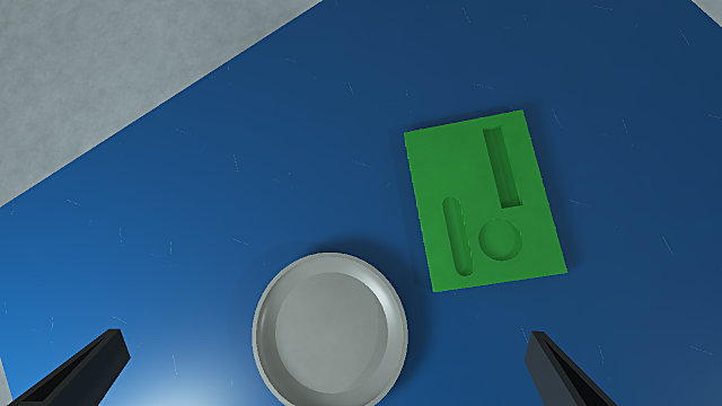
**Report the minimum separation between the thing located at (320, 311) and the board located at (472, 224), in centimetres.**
3.6 centimetres.

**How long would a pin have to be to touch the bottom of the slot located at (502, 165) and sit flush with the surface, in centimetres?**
0.7 centimetres.

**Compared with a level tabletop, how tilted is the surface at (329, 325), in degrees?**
0 degrees.

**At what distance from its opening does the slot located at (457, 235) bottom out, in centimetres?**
0.4 centimetres.

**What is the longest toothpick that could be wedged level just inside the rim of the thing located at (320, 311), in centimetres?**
15.7 centimetres.

